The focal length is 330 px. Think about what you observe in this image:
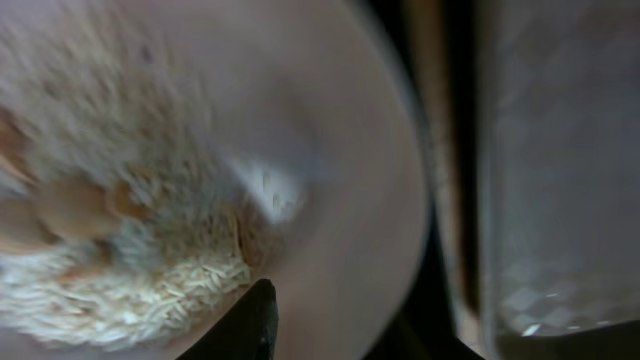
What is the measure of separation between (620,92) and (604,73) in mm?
10

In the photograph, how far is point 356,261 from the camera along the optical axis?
0.11 meters

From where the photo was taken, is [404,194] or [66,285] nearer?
[66,285]

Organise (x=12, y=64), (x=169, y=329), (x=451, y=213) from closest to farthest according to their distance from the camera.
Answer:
(x=12, y=64)
(x=169, y=329)
(x=451, y=213)

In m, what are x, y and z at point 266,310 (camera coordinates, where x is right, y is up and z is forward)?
(-0.015, -0.034, 0.084)

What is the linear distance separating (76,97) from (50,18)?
17 mm

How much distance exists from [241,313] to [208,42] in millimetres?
66

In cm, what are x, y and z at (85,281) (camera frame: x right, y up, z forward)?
(-6.1, -2.6, 8.3)

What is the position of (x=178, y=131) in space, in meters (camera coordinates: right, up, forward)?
(-0.038, 0.013, 0.086)

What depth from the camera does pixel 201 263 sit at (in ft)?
0.31

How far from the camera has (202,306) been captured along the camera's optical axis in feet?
0.32

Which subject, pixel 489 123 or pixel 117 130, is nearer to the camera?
pixel 117 130

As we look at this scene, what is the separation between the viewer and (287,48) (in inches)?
3.37

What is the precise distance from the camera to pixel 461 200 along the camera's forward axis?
0.379 ft

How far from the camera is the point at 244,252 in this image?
0.10 m

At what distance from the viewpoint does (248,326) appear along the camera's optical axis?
0.219 feet

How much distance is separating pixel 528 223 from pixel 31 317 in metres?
0.16

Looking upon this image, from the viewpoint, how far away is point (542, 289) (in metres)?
0.14

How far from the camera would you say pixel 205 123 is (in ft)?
0.29

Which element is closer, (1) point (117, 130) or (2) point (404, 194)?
(1) point (117, 130)

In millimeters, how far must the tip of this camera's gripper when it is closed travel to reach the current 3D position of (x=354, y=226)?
25

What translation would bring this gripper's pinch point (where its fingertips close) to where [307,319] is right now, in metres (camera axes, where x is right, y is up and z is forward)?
(-0.004, -0.014, 0.016)

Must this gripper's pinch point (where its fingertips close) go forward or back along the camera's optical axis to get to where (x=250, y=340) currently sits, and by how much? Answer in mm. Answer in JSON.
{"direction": "back", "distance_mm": 27}

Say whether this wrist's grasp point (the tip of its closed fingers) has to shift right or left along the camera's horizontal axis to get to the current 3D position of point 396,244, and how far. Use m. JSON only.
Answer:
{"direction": "right", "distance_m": 0.027}

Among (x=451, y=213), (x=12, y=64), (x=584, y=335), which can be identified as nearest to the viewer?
(x=12, y=64)

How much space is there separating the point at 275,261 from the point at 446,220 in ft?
0.20

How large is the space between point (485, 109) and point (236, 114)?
3.03 inches
